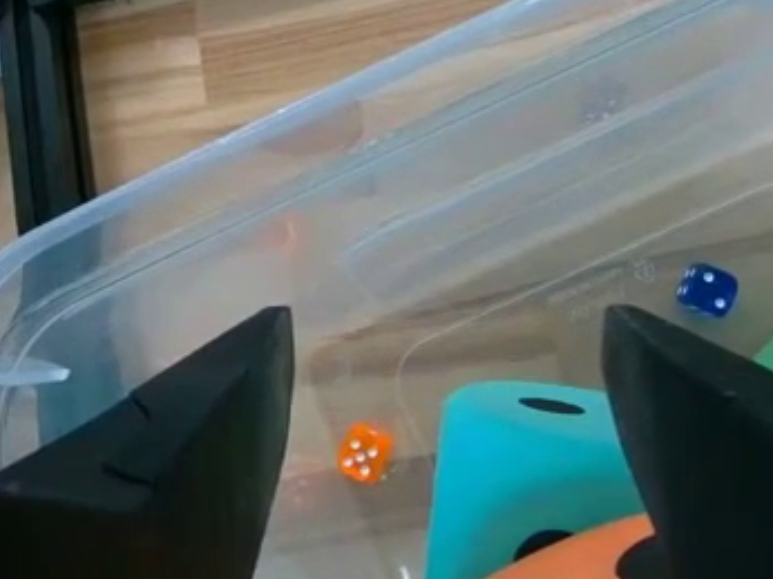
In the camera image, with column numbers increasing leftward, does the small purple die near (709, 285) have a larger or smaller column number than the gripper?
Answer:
smaller
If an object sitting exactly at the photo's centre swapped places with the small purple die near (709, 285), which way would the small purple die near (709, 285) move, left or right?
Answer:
left
